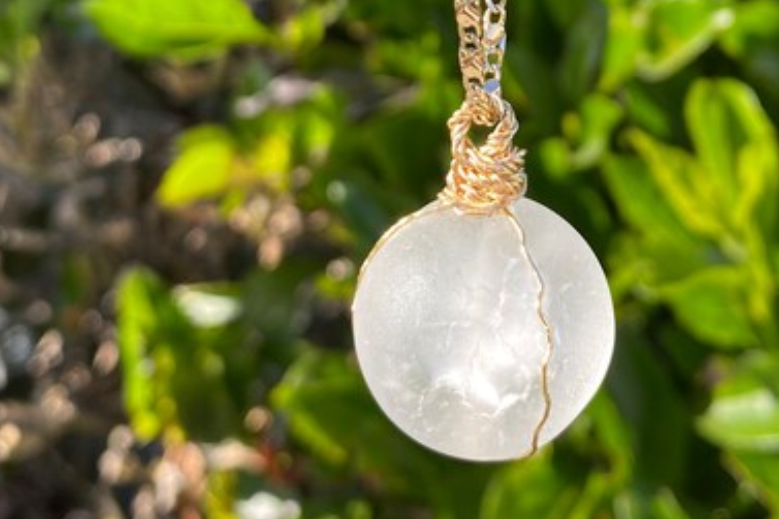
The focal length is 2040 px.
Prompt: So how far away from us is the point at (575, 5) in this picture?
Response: The point at (575, 5) sits about 20 centimeters away.

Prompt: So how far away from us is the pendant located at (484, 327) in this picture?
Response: The pendant located at (484, 327) sits about 16 centimeters away.

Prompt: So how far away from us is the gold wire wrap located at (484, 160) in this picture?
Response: The gold wire wrap located at (484, 160) sits about 15 centimeters away.

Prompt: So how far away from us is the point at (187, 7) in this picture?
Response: The point at (187, 7) sits about 21 centimeters away.

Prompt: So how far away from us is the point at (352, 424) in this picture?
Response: The point at (352, 424) sits about 21 centimeters away.

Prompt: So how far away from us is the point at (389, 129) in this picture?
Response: The point at (389, 129) sits about 21 centimeters away.

